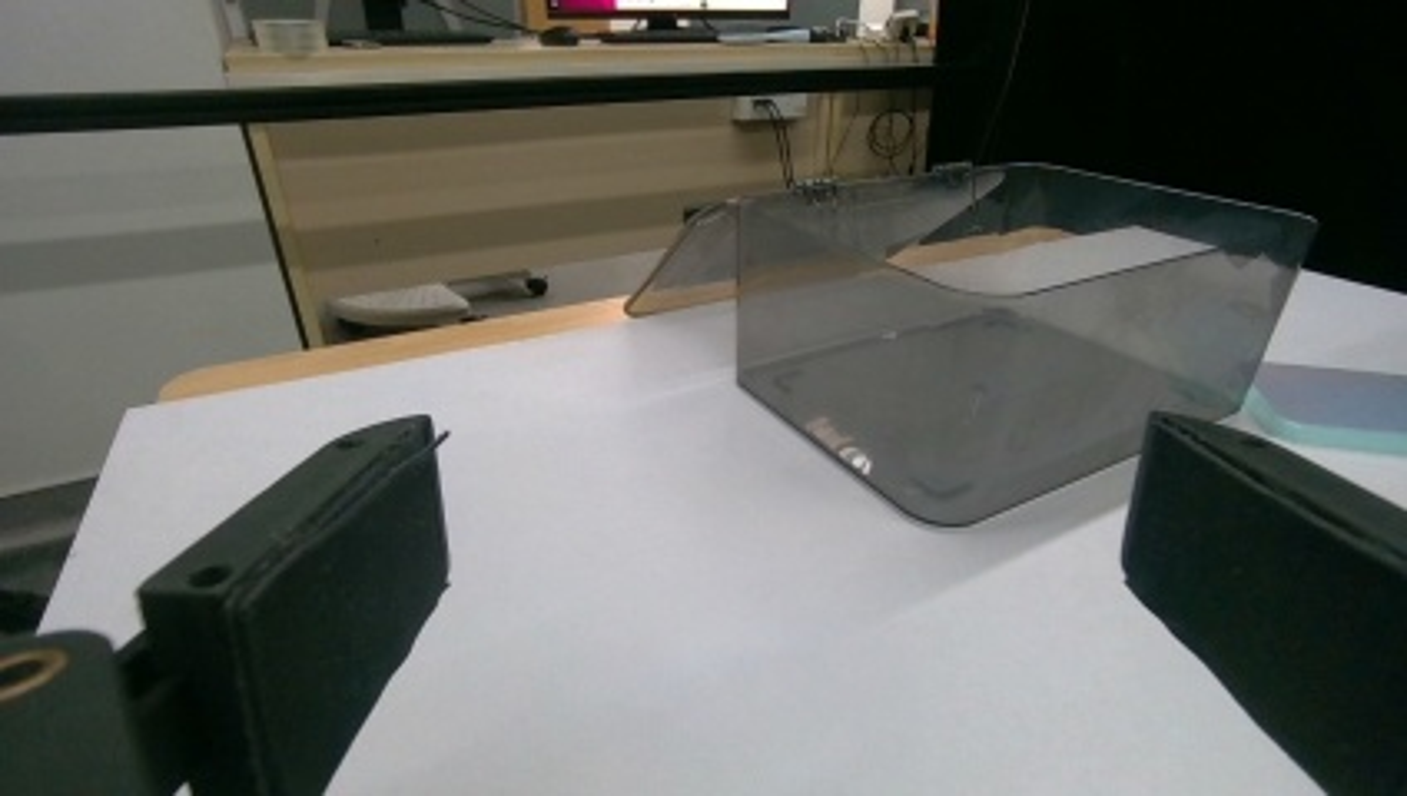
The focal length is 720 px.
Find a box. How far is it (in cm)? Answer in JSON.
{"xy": [993, 363], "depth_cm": 24.7}
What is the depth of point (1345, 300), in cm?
51.1
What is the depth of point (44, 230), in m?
1.079
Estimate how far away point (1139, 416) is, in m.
0.316
